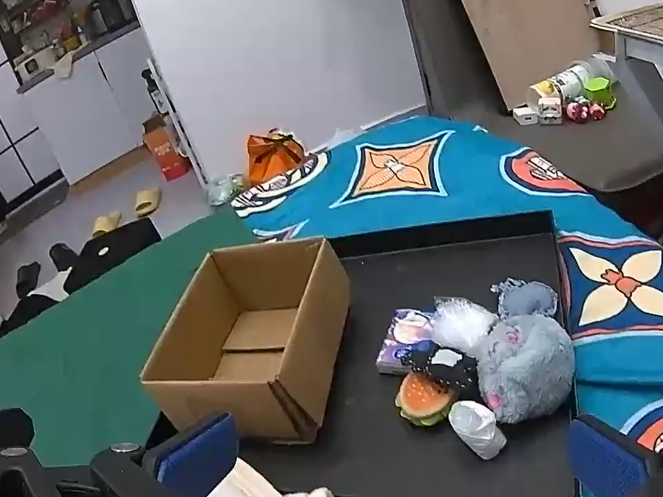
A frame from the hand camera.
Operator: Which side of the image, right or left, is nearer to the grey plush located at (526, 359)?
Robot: right
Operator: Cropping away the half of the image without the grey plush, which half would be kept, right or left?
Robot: right
